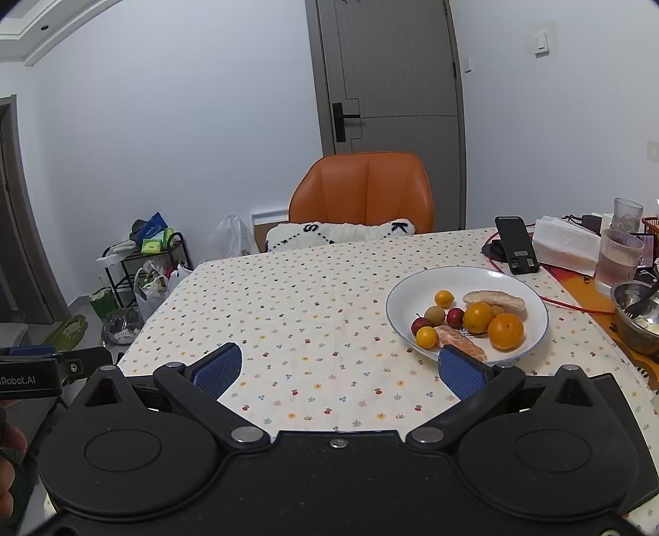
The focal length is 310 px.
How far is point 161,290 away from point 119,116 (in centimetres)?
124.7

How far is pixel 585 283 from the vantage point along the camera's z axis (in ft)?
1.36

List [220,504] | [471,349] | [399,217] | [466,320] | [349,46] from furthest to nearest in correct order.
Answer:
[349,46] → [399,217] → [466,320] → [471,349] → [220,504]

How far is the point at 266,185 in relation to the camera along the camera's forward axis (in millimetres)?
1788

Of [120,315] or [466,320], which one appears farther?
[120,315]

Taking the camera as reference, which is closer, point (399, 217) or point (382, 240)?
point (382, 240)

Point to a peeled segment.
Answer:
[461,344]

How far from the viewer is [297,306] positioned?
0.46 meters

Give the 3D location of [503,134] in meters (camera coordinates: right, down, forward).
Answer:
(0.808, -0.680, 1.247)

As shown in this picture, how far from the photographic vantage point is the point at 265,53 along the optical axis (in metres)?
1.42

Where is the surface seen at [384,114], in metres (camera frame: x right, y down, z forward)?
(0.263, -0.931, 1.624)

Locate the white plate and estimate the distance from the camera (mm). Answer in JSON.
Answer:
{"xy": [416, 289], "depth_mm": 421}

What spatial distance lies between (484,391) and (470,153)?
6.240ft

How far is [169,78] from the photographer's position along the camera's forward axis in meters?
1.42

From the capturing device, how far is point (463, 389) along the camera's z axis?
10.2 centimetres

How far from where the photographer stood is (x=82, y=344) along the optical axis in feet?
5.16

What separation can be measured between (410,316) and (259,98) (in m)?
1.67

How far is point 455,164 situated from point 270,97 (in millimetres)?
1206

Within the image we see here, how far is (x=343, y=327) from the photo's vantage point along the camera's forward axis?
404mm
